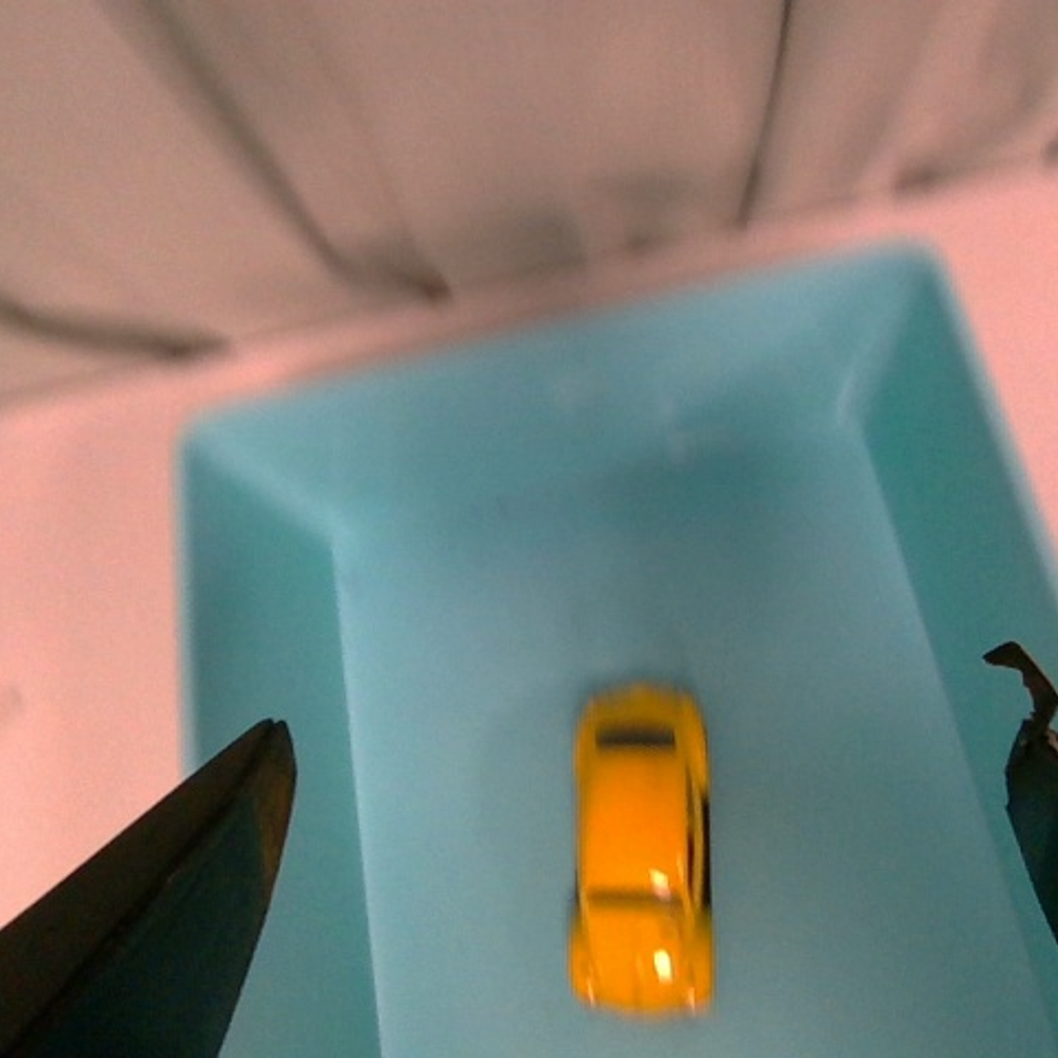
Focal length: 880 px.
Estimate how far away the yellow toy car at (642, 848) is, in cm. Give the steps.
Physical size ≈ 4.1 cm
Edges: (578, 848), (706, 848)
Size in the image = 706 - 578 = 128 px
Distance from the camera = focal length × physical size / size in the image = 880 × 4.1 / 128 = 28.2 cm
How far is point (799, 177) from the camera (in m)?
0.324
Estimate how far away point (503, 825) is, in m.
0.324
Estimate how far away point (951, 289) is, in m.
0.267
